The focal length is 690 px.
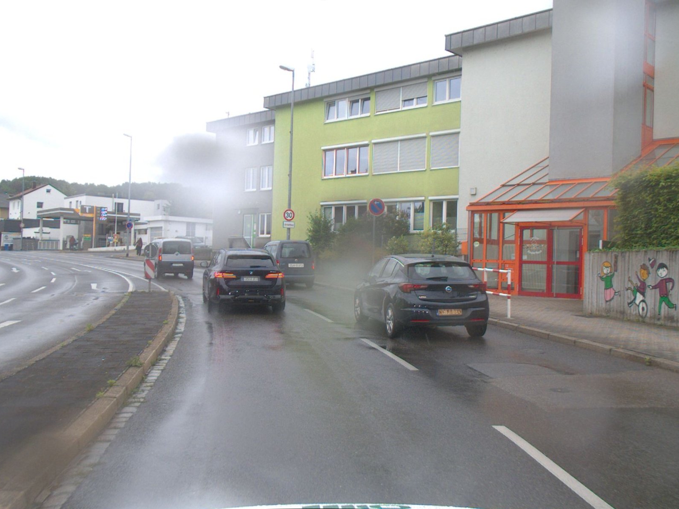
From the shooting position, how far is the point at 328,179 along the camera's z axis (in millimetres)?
41318

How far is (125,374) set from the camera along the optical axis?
24.8 ft

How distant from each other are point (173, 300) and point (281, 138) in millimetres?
27752

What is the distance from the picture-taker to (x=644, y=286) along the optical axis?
14.5 metres

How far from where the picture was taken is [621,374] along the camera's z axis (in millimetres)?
8822

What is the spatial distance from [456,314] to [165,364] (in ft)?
16.1

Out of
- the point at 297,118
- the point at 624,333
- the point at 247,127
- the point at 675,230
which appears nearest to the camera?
the point at 624,333

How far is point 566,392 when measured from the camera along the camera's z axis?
749 cm

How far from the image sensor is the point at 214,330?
12.6 m

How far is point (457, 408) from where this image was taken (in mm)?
11330

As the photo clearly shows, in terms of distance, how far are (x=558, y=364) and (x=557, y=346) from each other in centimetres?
180

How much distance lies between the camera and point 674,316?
13.6 metres

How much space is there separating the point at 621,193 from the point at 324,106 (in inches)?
1085

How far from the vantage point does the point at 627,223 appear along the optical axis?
1625 cm

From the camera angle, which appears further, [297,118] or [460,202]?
[297,118]

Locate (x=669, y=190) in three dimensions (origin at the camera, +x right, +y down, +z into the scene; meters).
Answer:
(7.07, -1.30, 14.88)

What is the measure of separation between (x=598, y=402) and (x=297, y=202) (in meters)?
36.6

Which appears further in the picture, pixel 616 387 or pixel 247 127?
pixel 247 127

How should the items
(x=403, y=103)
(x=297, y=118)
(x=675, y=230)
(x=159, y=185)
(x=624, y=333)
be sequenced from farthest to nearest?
(x=297, y=118), (x=403, y=103), (x=159, y=185), (x=675, y=230), (x=624, y=333)

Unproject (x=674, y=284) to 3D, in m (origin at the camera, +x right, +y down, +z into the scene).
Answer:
(6.60, 0.56, 13.70)

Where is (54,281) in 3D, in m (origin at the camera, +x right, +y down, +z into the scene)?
(-12.45, 1.10, 29.60)

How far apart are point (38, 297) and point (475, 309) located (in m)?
14.7

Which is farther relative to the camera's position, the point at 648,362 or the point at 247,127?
the point at 247,127
